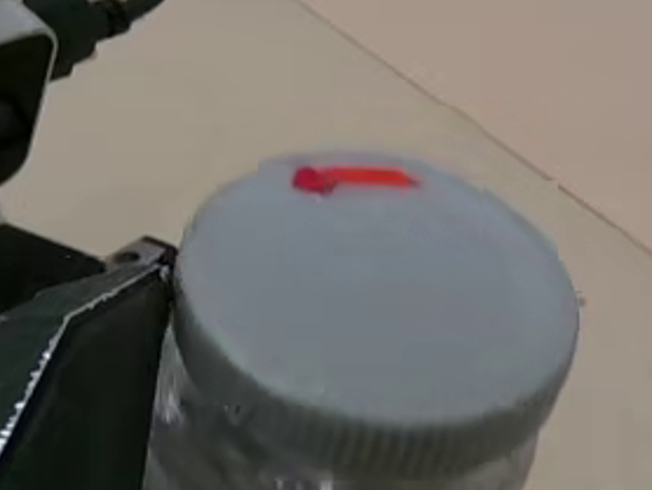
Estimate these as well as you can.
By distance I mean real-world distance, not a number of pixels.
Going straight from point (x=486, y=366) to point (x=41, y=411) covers 2 inches.
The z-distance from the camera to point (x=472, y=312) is 4 inches.
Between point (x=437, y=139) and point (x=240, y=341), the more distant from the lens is point (x=437, y=139).
